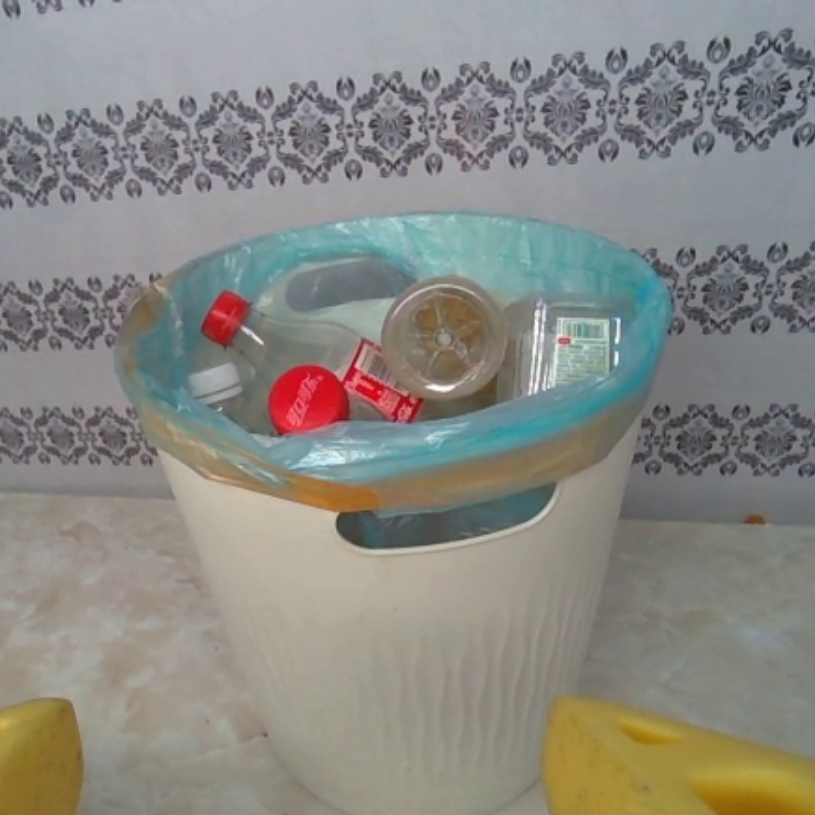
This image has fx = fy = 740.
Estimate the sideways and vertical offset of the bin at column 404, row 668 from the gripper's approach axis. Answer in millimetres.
46 to the right, then 167 down
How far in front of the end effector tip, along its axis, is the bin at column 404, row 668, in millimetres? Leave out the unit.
198
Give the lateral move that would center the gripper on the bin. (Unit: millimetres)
46 to the right
